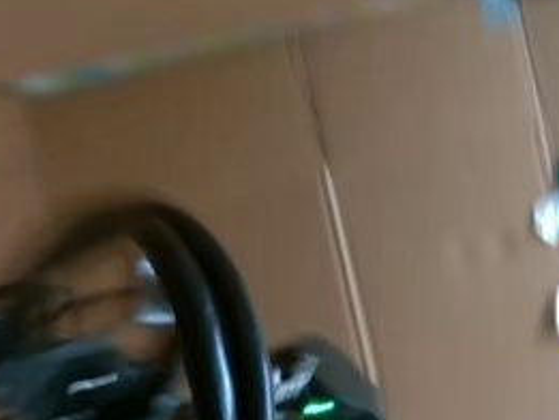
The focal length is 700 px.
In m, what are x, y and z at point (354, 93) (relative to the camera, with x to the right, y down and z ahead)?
(0.111, -0.174, 1.037)

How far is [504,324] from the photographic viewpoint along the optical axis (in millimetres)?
1031

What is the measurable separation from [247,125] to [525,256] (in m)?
0.451

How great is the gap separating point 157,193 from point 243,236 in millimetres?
148

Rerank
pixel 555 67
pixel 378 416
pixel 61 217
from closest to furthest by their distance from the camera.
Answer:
1. pixel 378 416
2. pixel 555 67
3. pixel 61 217

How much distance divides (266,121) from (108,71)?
258mm

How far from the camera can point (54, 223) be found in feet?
3.584

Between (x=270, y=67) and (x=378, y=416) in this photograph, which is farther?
(x=270, y=67)

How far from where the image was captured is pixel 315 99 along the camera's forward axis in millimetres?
1042

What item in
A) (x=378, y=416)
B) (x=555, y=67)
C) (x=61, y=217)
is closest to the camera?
(x=378, y=416)

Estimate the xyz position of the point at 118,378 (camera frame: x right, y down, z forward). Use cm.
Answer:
(-8.8, 9.1, 37.7)

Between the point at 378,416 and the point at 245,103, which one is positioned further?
the point at 245,103

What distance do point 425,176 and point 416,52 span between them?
7.23 inches

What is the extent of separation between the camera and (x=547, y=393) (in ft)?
3.381

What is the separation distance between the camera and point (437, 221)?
3.391 feet

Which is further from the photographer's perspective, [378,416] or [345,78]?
[345,78]

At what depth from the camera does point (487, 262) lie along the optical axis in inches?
40.54

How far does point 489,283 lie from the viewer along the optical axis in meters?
1.031

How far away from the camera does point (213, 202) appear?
1.062 meters

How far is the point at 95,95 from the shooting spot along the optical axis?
1.073 meters

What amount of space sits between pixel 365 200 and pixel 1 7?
580 mm

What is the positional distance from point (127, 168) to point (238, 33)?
0.885 ft

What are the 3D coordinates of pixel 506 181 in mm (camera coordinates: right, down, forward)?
(329, -43, 1022)
